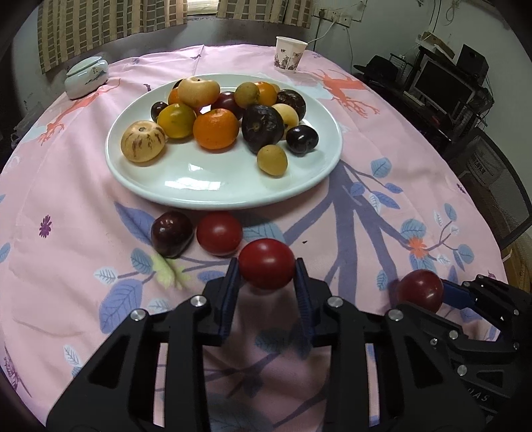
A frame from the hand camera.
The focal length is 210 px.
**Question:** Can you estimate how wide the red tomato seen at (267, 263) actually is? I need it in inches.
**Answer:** 1.2

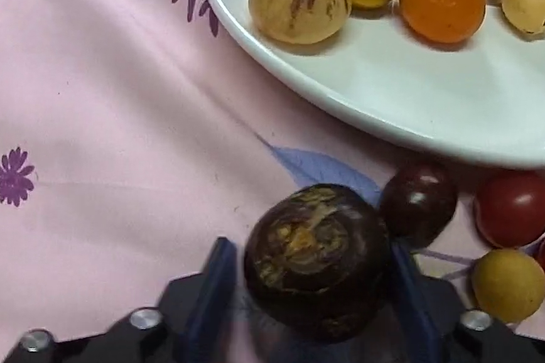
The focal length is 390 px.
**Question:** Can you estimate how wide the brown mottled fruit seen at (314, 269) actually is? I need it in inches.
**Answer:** 1.8

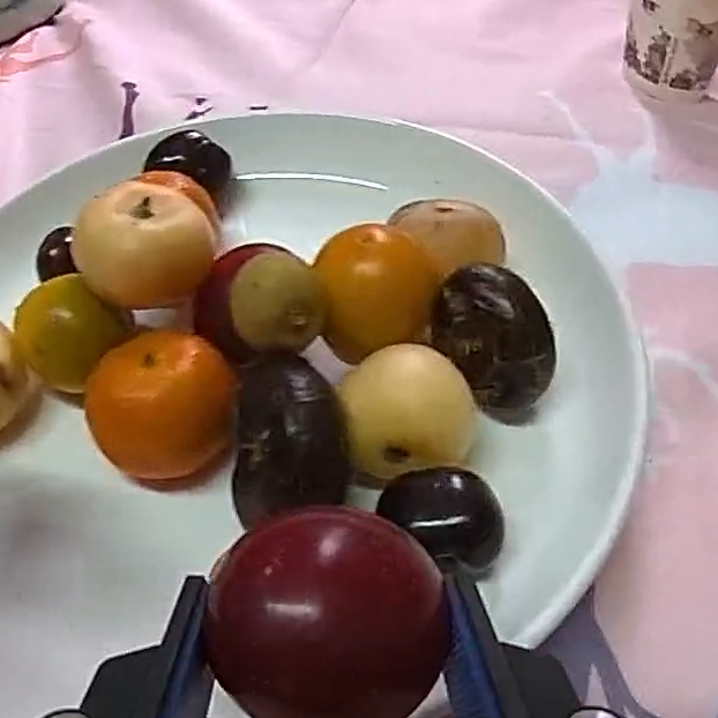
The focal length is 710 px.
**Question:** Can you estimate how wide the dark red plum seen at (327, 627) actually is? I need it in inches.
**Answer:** 1.6

